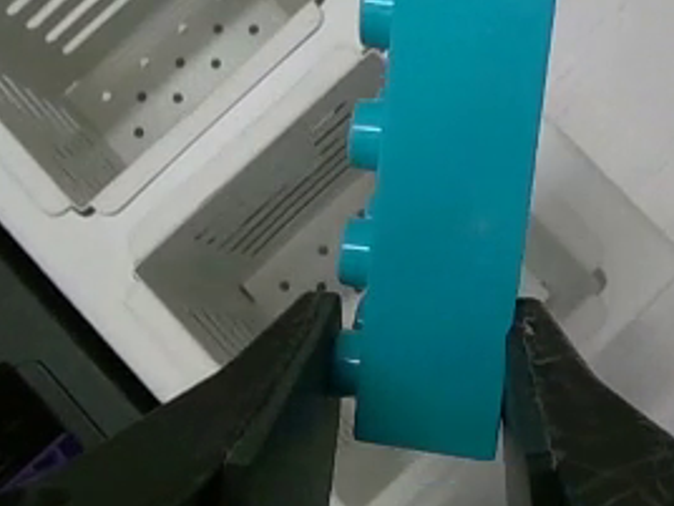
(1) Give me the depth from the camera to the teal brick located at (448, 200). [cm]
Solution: 12.7 cm, roughly.
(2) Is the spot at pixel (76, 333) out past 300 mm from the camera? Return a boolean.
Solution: false
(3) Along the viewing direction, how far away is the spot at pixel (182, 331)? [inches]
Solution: That's 8.9 in.
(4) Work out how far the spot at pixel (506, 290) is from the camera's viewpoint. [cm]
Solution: About 12.9 cm.
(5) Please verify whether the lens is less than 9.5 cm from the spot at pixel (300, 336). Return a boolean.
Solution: false
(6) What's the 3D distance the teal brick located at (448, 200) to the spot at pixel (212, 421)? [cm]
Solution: Looks like 4.6 cm.
